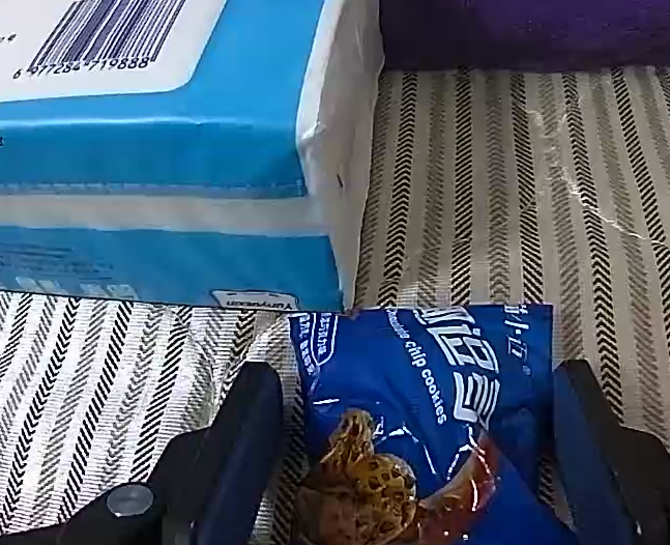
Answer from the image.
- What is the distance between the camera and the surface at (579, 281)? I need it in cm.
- From the viewpoint of this photo, the surface at (579, 281) is 13.6 centimetres away.
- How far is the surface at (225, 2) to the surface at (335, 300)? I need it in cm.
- Going straight from the surface at (225, 2) to the surface at (335, 300) covers 6.4 centimetres.
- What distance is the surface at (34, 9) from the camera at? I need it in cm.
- The camera is separated from the surface at (34, 9) by 12.4 centimetres.
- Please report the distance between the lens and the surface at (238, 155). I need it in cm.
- The camera sees the surface at (238, 155) at a depth of 10.1 centimetres.
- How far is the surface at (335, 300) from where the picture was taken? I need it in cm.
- The surface at (335, 300) is at a depth of 13.3 centimetres.
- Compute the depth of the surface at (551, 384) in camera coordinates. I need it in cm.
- The camera is separated from the surface at (551, 384) by 11.2 centimetres.
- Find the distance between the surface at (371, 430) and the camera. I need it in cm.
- The depth of the surface at (371, 430) is 11.0 centimetres.
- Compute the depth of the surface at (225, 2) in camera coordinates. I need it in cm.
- In this image, the depth of the surface at (225, 2) is roughly 11.2 centimetres.
